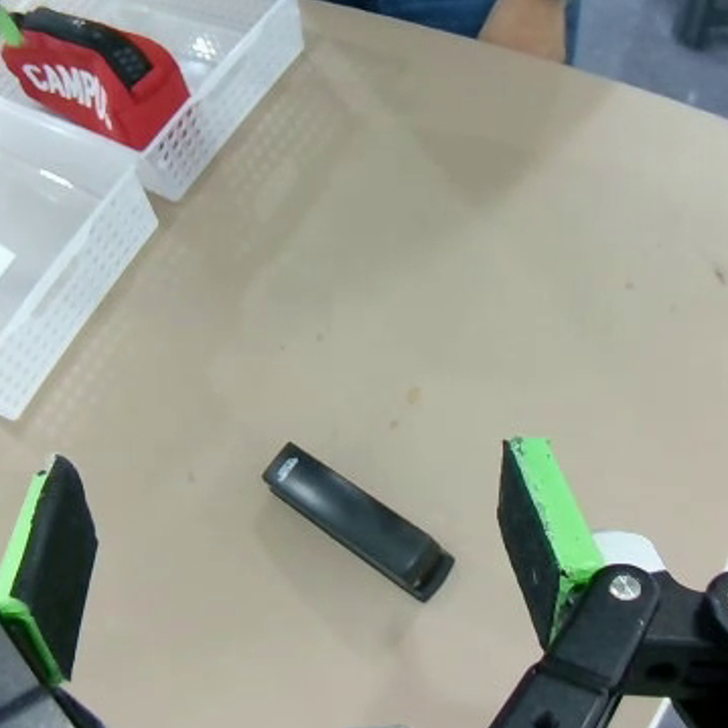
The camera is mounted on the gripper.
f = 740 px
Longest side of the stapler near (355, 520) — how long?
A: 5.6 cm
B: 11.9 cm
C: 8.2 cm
B: 11.9 cm
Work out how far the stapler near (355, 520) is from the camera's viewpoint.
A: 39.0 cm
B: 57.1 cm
A: 39.0 cm
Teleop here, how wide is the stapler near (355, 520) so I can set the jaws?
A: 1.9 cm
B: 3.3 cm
B: 3.3 cm
